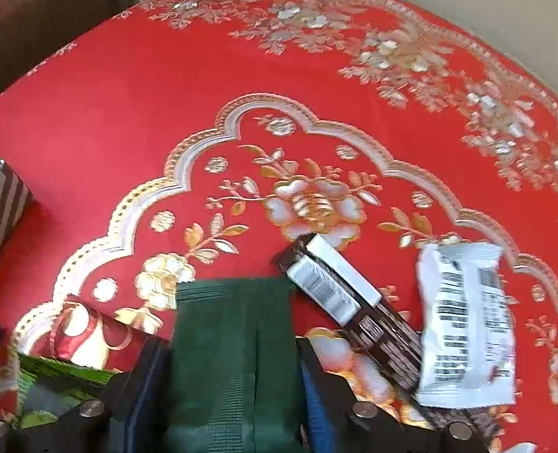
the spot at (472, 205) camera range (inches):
7.3
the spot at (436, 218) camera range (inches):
6.9
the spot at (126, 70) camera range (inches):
8.9
